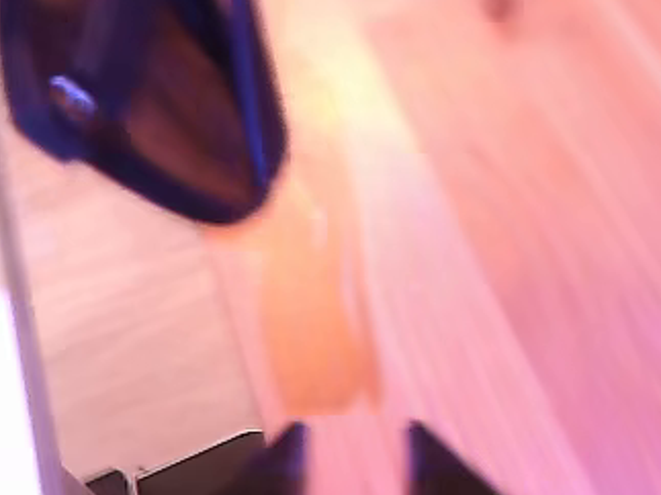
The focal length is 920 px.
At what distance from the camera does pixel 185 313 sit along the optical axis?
50.49 inches

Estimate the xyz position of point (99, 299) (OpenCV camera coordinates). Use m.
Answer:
(-0.331, 0.075, 1.330)

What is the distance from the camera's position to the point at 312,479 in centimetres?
28.4

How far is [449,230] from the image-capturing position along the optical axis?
0.318 m

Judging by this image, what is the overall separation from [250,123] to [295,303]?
0.186m

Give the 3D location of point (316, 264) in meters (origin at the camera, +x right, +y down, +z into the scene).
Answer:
(-0.005, 0.006, 0.323)

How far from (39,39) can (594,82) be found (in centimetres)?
26.3

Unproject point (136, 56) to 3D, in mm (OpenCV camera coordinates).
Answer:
(-25, -25, 120)

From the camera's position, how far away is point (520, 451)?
0.274 m

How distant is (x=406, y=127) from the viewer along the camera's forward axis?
1.130 ft

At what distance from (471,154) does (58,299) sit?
1.112 metres

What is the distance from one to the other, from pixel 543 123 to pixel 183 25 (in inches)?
8.67

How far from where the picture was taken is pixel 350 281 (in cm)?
31.6

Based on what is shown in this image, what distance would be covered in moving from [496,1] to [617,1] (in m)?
0.046

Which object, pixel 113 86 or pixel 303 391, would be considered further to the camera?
pixel 303 391

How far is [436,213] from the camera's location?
1.058 ft

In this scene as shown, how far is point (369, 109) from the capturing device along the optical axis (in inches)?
13.90

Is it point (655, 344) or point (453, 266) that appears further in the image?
point (453, 266)

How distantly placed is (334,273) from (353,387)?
0.044m

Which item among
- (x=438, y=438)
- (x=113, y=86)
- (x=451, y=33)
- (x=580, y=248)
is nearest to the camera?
(x=113, y=86)

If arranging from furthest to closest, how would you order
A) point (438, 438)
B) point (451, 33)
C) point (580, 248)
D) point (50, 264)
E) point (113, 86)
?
point (50, 264), point (451, 33), point (580, 248), point (438, 438), point (113, 86)

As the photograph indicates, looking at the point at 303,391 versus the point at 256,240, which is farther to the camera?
the point at 256,240

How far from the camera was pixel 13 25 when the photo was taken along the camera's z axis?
0.108 meters
